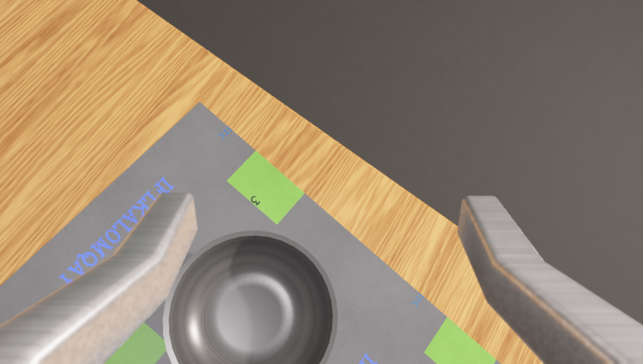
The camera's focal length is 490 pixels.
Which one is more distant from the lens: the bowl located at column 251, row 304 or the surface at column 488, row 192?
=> the surface at column 488, row 192
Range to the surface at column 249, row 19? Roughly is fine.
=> 1.2 m
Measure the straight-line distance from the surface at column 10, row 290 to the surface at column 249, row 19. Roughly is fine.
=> 1.1 m
